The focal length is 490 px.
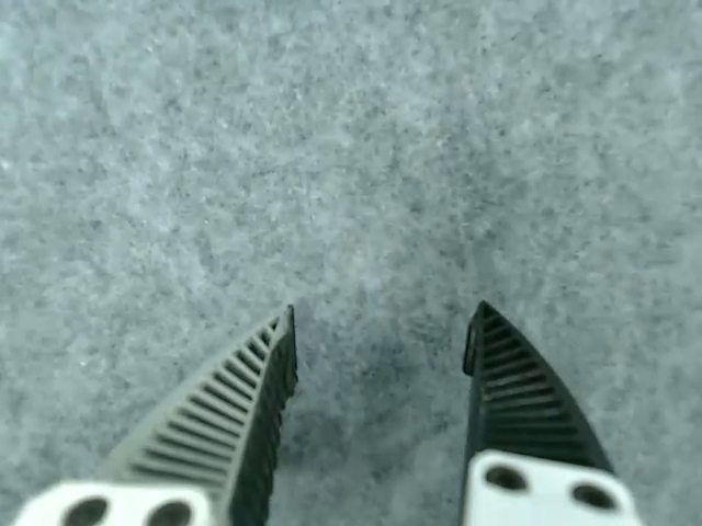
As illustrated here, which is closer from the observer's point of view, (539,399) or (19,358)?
(539,399)

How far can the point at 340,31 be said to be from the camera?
118 mm

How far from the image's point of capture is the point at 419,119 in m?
0.126

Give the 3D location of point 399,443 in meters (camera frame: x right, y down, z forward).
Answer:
(0.014, 0.050, 0.139)

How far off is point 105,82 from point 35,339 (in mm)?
61

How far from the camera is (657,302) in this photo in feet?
0.489

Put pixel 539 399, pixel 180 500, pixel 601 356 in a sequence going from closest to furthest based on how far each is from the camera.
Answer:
pixel 180 500 → pixel 539 399 → pixel 601 356

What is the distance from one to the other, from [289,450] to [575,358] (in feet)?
0.284

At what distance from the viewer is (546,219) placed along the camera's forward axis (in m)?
0.137

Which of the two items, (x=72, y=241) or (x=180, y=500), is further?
(x=72, y=241)

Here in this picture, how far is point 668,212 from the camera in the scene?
145 millimetres

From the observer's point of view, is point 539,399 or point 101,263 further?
point 101,263

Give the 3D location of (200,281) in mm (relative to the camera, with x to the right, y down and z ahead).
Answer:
(-37, 4, 121)

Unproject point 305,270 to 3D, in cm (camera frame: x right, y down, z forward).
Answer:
(-1.2, 0.2, 12.6)

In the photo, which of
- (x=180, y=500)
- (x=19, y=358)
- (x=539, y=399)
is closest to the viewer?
(x=180, y=500)

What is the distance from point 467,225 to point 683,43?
0.080 meters

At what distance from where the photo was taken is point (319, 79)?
0.119m

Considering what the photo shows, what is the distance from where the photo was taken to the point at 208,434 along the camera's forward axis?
0.087m

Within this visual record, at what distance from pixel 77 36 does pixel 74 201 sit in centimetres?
3.6

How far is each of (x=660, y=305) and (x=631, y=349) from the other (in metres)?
0.016

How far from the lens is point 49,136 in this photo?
11.0 cm

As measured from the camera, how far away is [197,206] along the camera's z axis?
0.118 metres
